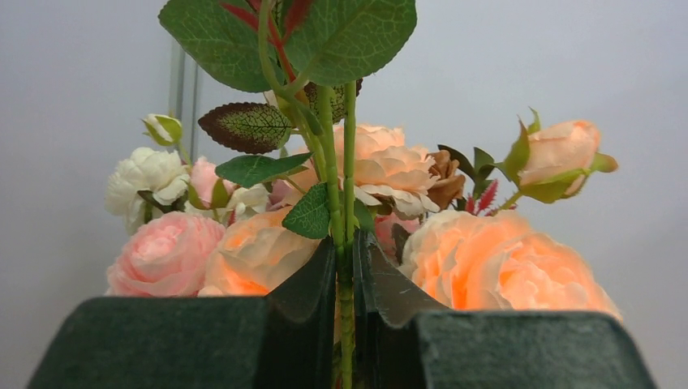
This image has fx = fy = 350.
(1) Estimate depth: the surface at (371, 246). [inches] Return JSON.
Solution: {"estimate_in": 5}
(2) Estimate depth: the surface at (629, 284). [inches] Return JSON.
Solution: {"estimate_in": 19}
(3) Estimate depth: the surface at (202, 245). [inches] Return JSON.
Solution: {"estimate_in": 7}
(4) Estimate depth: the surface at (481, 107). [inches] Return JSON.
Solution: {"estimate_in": 19}
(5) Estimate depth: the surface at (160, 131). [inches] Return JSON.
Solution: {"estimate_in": 12}
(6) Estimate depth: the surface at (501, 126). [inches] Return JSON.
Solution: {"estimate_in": 19}
